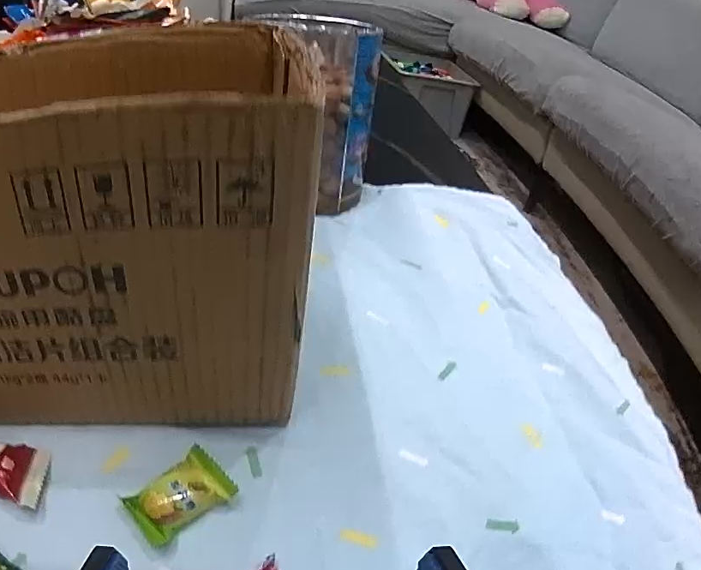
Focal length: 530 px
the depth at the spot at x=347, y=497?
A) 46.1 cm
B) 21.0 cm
B)
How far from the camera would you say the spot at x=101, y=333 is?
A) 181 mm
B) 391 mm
A)
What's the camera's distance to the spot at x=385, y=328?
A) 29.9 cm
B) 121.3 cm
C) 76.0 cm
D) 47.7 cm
A)
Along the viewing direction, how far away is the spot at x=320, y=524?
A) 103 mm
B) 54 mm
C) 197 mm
C)
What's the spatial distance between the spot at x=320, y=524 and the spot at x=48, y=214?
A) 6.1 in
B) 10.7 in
A)
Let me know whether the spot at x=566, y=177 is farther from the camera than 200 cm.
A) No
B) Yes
A)
